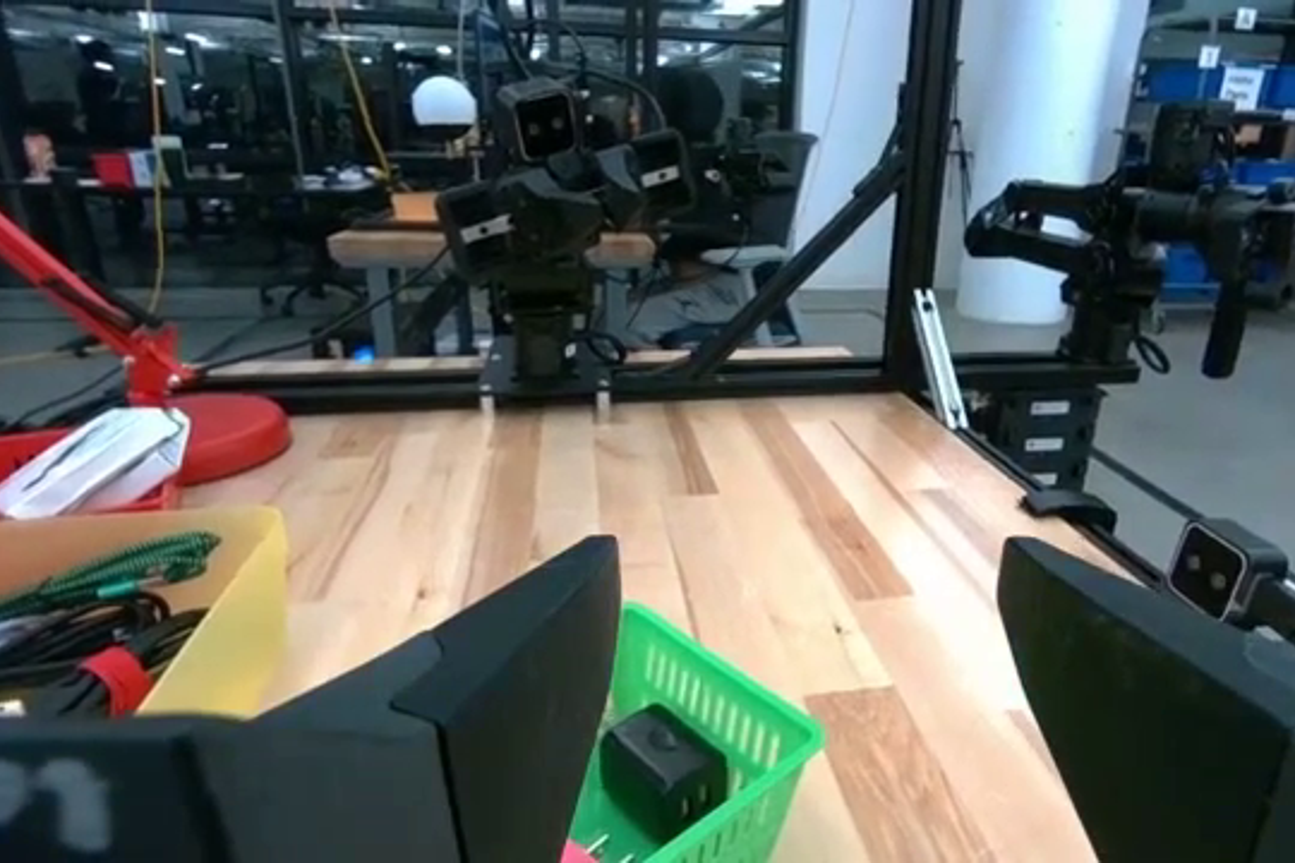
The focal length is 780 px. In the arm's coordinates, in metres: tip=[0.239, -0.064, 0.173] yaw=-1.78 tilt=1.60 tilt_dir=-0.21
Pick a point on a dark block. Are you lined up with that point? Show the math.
Dark block: pixel (660, 763)
Where the gripper would land, going straight down: below the image
Error right in the image ≈ -0.034 m
Error up in the image ≈ 0.129 m
Image right, in the arm's axes = (cos(yaw), sin(yaw)) = (cos(-1.78), sin(-1.78)) = (-0.208, -0.978)
Image up, in the arm's axes = (-sin(yaw), cos(yaw)) = (0.978, -0.208)
Move = error right * image right + error up * image up = -0.034 * (-0.208, -0.978) + 0.129 * (0.978, -0.208) = (0.133, 0.006) m
Goal = tip + move = (0.239, -0.064) + (0.133, 0.006) = (0.372, -0.058) m
Distance to move = sqrt(0.133^2 + 0.006^2) = 0.133 m
Lined up (within 0.02 m)? 0.133 >= 0.02, so no
